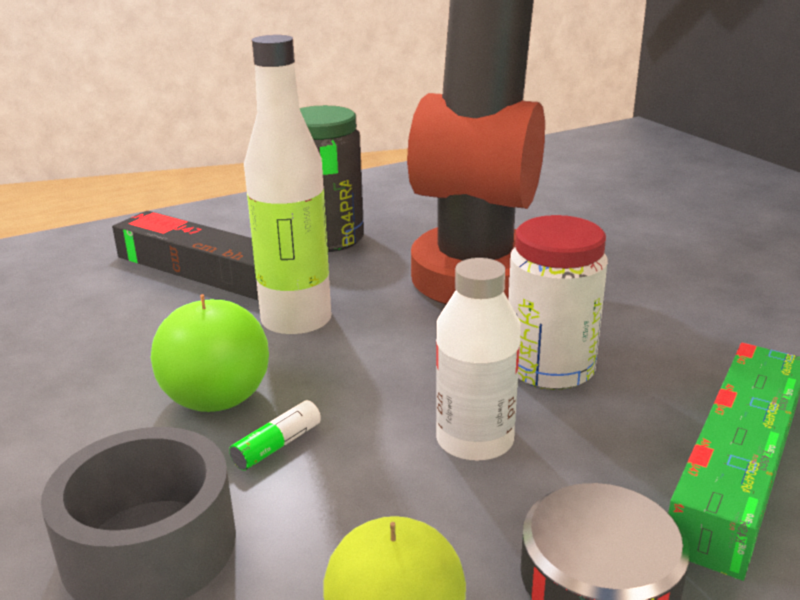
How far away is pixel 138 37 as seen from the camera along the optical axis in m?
3.221

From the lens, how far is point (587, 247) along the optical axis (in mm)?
564

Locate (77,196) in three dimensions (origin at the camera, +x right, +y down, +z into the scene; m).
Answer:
(-1.234, -0.396, 3.226)

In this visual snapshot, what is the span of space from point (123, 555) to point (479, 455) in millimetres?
228

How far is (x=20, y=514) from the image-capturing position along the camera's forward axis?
51.0cm

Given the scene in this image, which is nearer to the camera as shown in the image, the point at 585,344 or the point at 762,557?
the point at 762,557

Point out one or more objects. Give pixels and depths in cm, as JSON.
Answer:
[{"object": "bottle", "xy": [285, 198], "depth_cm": 63.9}, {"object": "box", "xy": [737, 460], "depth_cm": 48.4}]

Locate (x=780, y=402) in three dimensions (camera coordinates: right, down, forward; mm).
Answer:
(241, 65, 533)

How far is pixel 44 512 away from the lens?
44.2 centimetres

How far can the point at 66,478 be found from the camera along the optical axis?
466 mm

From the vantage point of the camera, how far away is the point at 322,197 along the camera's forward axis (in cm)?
66.4

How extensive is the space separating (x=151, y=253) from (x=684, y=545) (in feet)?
1.823

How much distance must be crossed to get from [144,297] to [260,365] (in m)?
0.223

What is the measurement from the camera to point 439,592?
1.268 feet

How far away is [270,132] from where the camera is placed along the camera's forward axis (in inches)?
24.62

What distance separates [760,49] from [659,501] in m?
0.718

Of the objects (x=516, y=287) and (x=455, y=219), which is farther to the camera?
(x=455, y=219)

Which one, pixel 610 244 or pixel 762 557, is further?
pixel 610 244
